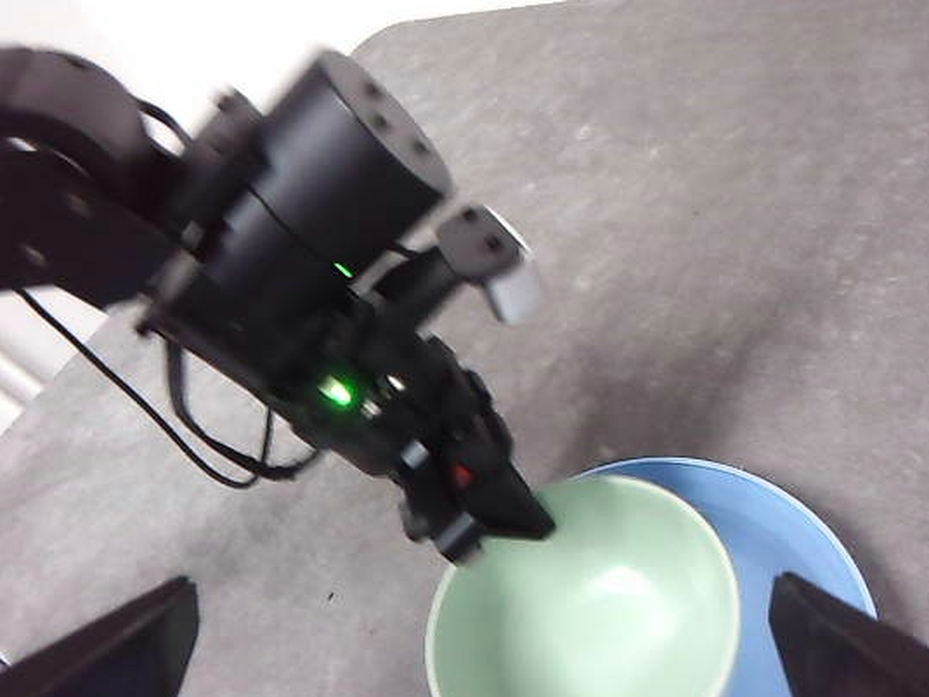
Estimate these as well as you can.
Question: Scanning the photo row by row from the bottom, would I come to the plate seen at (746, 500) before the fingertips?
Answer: No.

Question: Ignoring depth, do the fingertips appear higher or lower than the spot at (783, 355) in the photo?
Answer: Lower.

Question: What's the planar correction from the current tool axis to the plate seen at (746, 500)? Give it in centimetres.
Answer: 12.6 centimetres right, 10.4 centimetres down.

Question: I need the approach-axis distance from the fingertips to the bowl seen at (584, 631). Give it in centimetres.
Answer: About 19.9 centimetres.

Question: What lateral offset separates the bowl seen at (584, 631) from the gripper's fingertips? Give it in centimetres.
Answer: 4.7 centimetres right.

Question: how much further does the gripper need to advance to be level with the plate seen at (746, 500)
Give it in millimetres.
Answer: About 233 millimetres.

